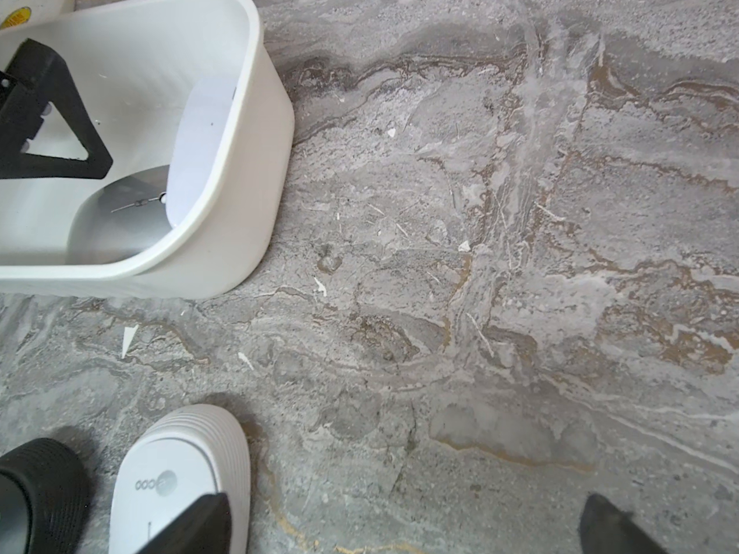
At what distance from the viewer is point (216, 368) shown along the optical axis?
0.223 m

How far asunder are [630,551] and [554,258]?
13.5cm

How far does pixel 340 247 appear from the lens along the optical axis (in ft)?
0.739

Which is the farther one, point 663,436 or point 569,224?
point 569,224

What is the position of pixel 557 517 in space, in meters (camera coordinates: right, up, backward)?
(0.076, -0.090, -0.148)

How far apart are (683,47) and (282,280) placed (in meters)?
0.252

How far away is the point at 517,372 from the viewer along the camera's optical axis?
0.564 feet

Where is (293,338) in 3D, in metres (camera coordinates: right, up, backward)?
(-0.040, -0.031, -0.214)

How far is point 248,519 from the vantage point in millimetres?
188

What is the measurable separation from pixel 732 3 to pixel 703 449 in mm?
223

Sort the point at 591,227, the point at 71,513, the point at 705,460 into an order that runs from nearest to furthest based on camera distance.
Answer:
the point at 705,460
the point at 591,227
the point at 71,513

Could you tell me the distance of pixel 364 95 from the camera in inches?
10.27

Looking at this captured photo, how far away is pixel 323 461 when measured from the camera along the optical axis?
18.6 cm

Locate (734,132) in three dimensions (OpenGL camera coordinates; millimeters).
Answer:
(179, 66, -178)

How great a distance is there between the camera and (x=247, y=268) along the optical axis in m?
0.230

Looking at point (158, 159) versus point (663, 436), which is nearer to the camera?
point (663, 436)

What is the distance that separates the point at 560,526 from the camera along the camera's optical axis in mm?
146

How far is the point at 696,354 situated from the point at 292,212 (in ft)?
0.710

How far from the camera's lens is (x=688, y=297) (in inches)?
6.29

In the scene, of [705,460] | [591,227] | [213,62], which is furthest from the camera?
[213,62]

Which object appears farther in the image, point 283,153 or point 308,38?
point 308,38

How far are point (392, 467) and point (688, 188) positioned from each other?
187 mm

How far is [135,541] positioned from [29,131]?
0.196 meters
